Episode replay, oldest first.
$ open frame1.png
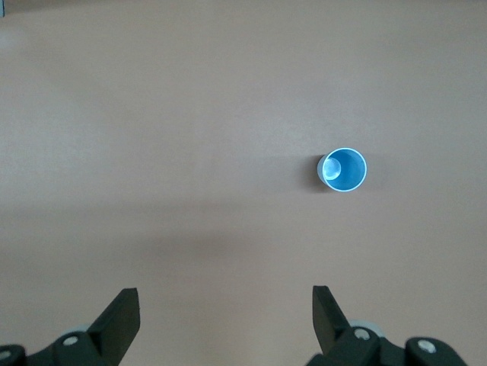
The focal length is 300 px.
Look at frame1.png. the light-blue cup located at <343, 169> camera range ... 62 centimetres.
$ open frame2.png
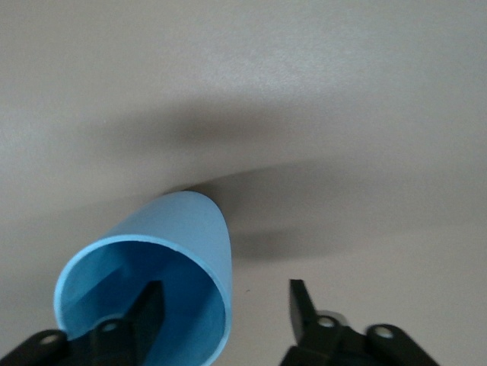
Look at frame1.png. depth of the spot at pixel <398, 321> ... 65 centimetres.
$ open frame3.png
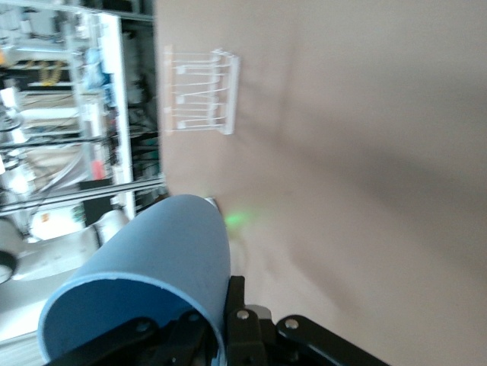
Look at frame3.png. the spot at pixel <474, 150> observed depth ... 39 centimetres.
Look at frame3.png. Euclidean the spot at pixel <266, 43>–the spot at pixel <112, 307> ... 69 centimetres.
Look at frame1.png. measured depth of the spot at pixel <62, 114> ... 64 centimetres.
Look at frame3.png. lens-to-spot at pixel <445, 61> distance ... 40 centimetres.
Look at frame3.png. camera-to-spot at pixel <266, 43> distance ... 70 centimetres.
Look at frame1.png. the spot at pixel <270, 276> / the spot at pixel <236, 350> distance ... 19 centimetres.
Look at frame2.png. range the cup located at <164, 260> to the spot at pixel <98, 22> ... 17 centimetres.
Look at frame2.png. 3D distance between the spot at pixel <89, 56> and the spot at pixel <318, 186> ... 19 centimetres.
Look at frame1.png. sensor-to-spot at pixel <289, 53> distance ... 62 centimetres.
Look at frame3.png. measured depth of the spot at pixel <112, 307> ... 16 centimetres.
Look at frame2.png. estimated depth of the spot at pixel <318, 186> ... 23 centimetres.
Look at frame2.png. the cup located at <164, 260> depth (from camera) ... 22 centimetres.
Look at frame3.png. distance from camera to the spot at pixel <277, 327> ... 11 centimetres.
